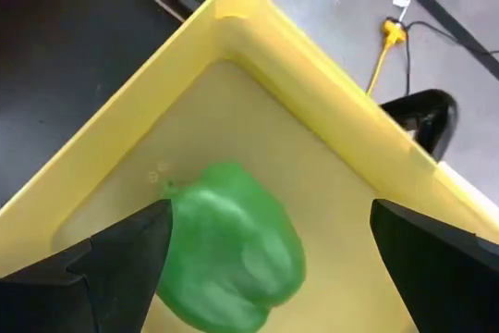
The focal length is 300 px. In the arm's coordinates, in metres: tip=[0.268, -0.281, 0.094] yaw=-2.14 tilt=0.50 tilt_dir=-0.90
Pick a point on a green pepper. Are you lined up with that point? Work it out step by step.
Green pepper: pixel (235, 267)
Spot straight below the gripper: (263, 212)
Gap right in the picture ~ -0.013 m
Gap up in the picture ~ -0.023 m
Picture right, in the arm's axes = (cos(yaw), sin(yaw)) = (cos(-2.14), sin(-2.14)) = (-0.539, -0.842)
Picture up, in the arm's axes = (-sin(yaw), cos(yaw)) = (0.842, -0.539)
Move = gap right * picture right + gap up * picture up = -0.013 * (-0.539, -0.842) + (-0.023) * (0.842, -0.539) = (-0.012, 0.023) m
Goal = tip + move = (0.268, -0.281) + (-0.012, 0.023) = (0.256, -0.258) m
Distance to move = sqrt((-0.012)**2 + 0.023**2) = 0.026 m
Lined up (within 0.02 m)? 0.026 >= 0.02, so no
